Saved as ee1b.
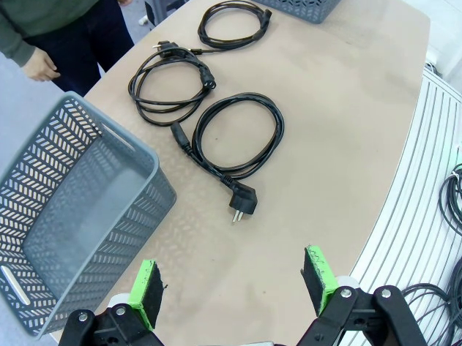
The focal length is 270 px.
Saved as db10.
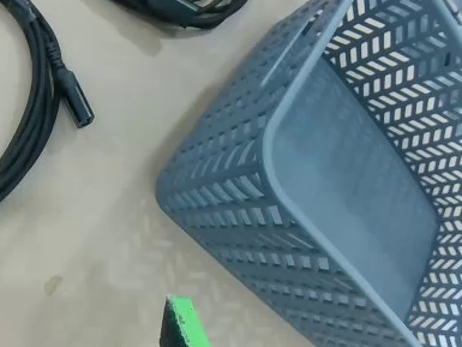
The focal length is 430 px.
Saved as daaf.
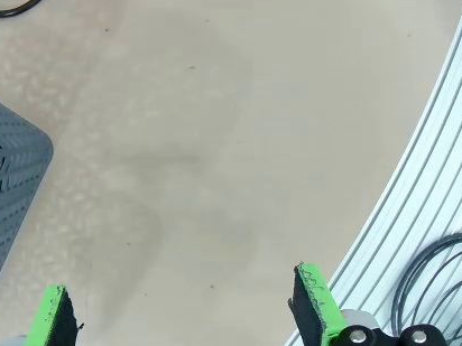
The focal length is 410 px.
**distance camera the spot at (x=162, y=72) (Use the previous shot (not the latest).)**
28.7cm

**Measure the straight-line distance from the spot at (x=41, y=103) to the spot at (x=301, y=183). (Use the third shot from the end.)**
189.9cm

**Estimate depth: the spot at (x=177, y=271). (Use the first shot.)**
36.2cm

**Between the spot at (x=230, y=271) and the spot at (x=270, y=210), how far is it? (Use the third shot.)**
6.7cm

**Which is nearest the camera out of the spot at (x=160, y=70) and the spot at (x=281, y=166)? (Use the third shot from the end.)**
The spot at (x=281, y=166)

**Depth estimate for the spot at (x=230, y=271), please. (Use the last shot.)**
36.4cm

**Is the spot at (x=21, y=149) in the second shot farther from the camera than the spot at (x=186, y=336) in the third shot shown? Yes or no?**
No

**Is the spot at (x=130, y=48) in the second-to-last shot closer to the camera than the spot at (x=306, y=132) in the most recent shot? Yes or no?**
Yes

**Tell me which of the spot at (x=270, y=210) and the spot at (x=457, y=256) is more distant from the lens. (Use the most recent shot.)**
The spot at (x=457, y=256)

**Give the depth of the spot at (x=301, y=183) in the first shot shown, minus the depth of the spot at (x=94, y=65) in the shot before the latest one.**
13.6cm

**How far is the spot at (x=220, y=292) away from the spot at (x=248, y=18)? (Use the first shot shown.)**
55.7cm

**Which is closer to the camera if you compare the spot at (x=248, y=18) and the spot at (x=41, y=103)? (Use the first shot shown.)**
The spot at (x=248, y=18)

